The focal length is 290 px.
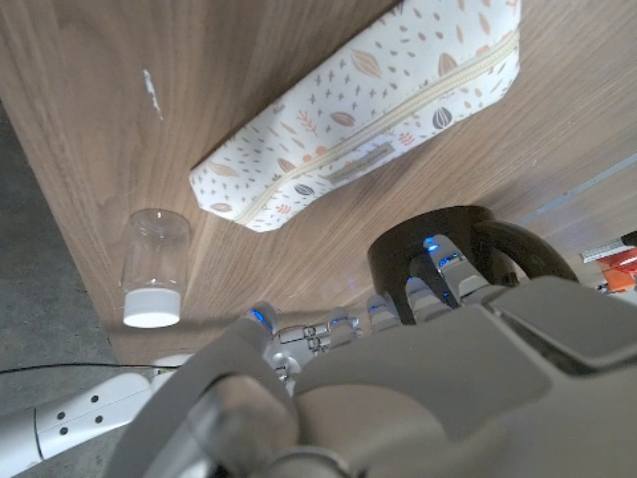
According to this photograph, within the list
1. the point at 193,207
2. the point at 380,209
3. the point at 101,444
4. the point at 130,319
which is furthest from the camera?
the point at 101,444

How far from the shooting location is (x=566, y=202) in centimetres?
33.7

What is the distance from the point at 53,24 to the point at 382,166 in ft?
0.64

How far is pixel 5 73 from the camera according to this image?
0.14m

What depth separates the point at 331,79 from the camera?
0.16 m

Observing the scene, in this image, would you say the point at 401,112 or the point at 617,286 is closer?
the point at 401,112

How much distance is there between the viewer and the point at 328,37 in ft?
0.49

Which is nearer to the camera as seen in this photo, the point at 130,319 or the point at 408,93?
the point at 408,93

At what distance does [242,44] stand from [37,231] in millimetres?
1019

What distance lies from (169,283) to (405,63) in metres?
0.21

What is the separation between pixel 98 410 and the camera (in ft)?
1.34

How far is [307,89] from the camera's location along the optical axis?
160mm

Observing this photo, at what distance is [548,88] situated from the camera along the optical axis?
19.2 centimetres

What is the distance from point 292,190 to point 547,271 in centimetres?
21.1

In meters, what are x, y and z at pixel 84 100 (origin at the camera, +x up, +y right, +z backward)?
(0.066, -0.121, -0.159)

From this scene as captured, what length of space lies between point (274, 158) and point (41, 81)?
0.381 ft

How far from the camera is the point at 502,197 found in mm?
304

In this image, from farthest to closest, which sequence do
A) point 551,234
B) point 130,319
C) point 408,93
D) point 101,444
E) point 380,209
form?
1. point 101,444
2. point 551,234
3. point 380,209
4. point 130,319
5. point 408,93

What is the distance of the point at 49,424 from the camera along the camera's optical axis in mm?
374

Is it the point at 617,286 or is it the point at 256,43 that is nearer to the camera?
the point at 256,43

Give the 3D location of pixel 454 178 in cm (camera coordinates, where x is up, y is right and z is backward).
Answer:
(5.0, 12.3, -26.3)

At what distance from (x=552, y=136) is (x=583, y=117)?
0.066ft

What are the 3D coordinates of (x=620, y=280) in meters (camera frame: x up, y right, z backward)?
(-0.111, 0.872, -0.819)
